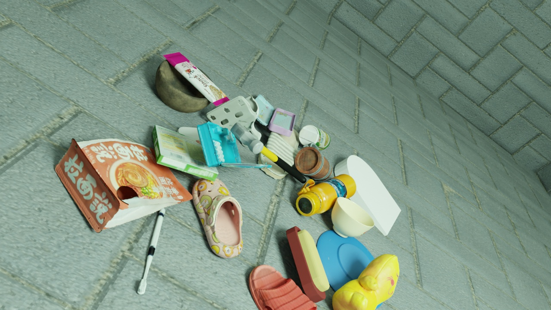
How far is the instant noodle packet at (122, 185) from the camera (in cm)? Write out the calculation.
Opposite edges: (63, 184), (181, 184)
Physical span across the view ≈ 23.4 cm
Apparent span = 181 - 63 = 118 px
Focal length ≈ 390 px
Depth = focal length * physical span / apparent span = 390 * 23.4 / 118 = 77.3 cm
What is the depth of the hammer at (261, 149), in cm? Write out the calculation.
Opposite edges: (233, 126), (302, 183)
Physical span across the view ≈ 22.3 cm
Apparent span = sqrt((302 - 233)^2 + (183 - 126)^2) = 89 px
Depth = focal length * physical span / apparent span = 390 * 22.3 / 89 = 97.7 cm
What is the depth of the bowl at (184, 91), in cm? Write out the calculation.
Opposite edges: (158, 66), (203, 108)
Physical span across the view ≈ 16.5 cm
Apparent span = sqrt((203 - 158)^2 + (108 - 66)^2) = 62 px
Depth = focal length * physical span / apparent span = 390 * 16.5 / 62 = 103.8 cm
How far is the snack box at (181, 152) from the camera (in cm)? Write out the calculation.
Opposite edges: (153, 147), (217, 171)
Physical span across the view ≈ 15.3 cm
Apparent span = sqrt((217 - 153)^2 + (171 - 147)^2) = 68 px
Depth = focal length * physical span / apparent span = 390 * 15.3 / 68 = 87.8 cm
